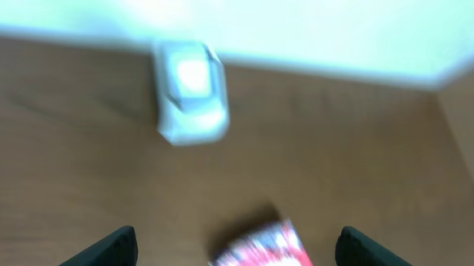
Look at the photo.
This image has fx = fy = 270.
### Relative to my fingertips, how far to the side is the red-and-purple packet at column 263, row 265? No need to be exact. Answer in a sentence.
It's 4 cm right.

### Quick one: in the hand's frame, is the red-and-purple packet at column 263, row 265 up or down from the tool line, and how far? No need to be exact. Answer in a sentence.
Offset is 21 cm down.

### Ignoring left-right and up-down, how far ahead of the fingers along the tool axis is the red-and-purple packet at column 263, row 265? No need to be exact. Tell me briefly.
16 cm from the fingertips.

